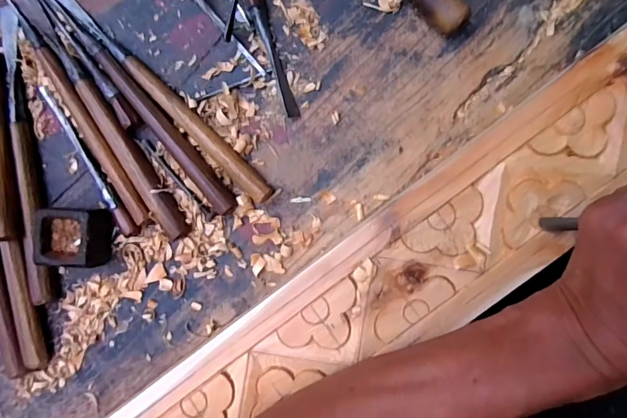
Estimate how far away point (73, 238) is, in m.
0.332
